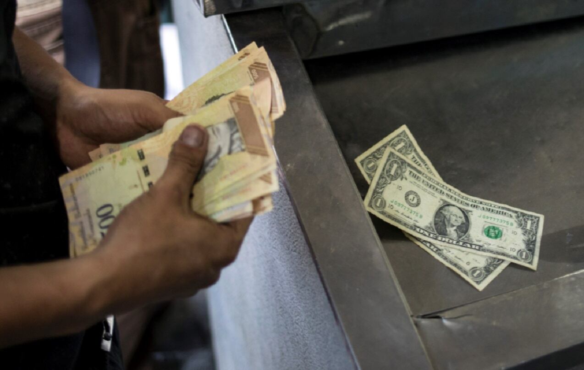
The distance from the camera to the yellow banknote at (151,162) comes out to 46.6 cm.
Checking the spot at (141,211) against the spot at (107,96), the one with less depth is the spot at (141,211).
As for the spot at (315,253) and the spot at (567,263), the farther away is the spot at (567,263).
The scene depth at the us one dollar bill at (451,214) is 53.3 cm.
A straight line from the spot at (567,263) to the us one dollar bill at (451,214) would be 10.0 cm long.
